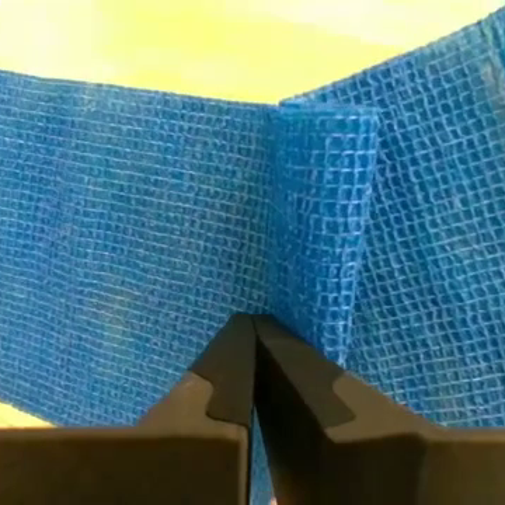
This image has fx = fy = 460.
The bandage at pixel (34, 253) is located 7 centimetres from the end effector's fingertips.
